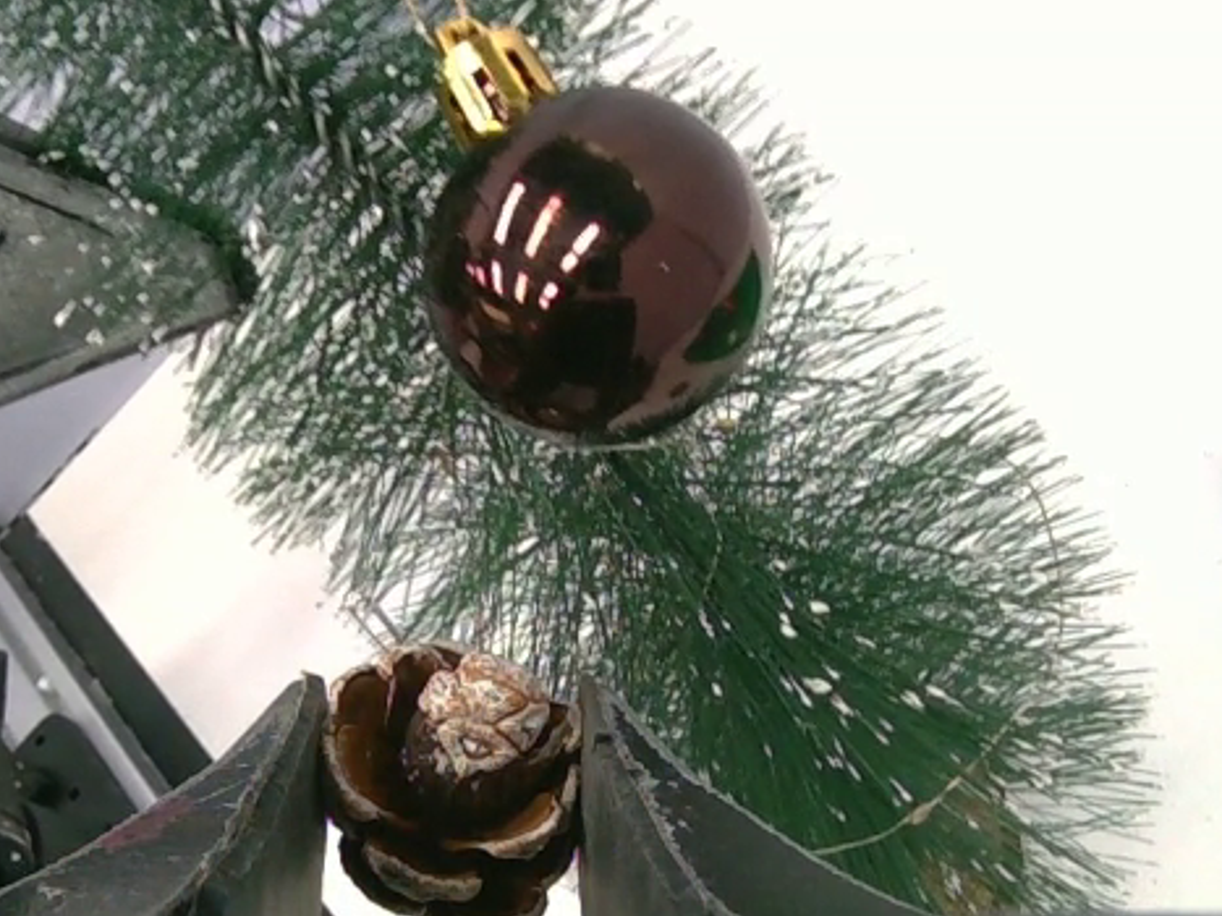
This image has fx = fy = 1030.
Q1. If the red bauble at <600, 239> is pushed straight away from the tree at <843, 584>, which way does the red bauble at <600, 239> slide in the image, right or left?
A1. left

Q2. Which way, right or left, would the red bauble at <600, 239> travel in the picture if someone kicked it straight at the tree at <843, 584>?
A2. right

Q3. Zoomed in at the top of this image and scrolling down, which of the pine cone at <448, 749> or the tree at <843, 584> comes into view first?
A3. the tree

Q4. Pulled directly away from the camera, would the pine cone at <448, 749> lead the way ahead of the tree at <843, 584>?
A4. no

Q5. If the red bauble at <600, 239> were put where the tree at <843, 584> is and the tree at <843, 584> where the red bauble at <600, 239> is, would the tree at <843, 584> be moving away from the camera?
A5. no

